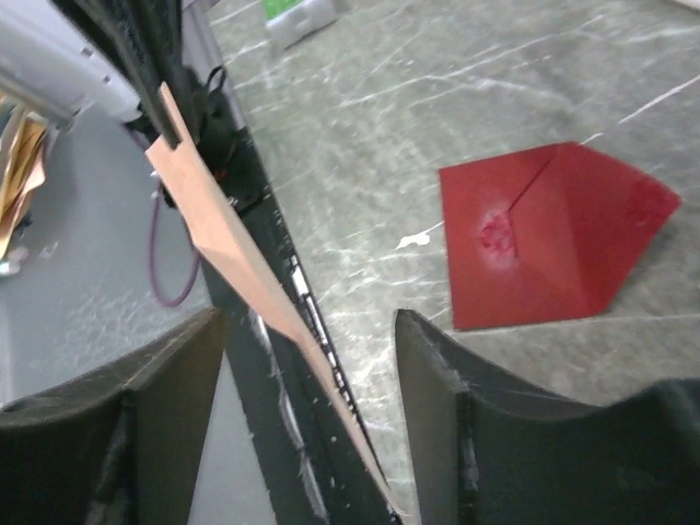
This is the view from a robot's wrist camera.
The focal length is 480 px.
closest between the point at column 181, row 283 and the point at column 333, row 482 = The point at column 333, row 482
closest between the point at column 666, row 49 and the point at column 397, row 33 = The point at column 666, row 49
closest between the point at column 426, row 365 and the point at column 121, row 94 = The point at column 426, row 365
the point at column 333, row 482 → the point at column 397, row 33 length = 49.7 centimetres
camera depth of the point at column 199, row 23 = 71.3 centimetres
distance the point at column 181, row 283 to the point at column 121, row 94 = 23.1 centimetres
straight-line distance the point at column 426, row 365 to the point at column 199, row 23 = 76.5 centimetres
